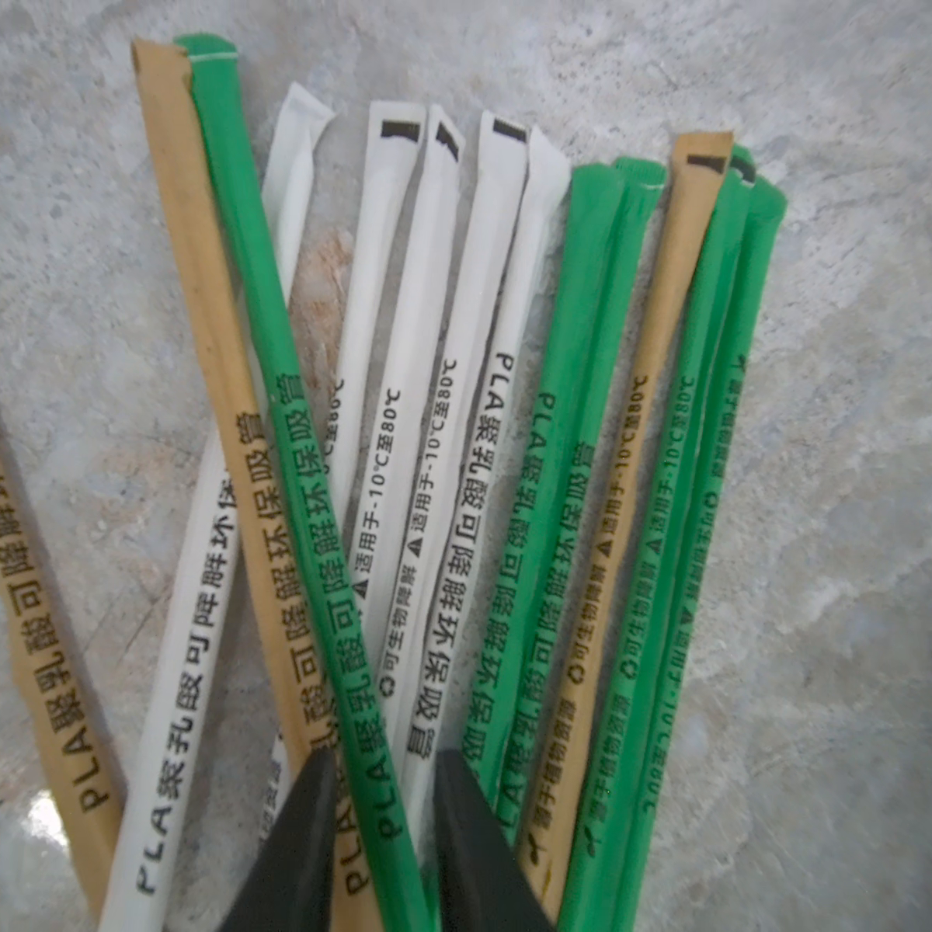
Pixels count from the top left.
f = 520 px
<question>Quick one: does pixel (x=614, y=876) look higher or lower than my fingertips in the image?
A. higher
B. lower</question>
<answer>B</answer>
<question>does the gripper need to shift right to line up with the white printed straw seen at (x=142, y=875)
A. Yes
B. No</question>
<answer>B</answer>
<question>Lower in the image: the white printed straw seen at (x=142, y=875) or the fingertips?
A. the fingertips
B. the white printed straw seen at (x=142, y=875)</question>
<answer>B</answer>
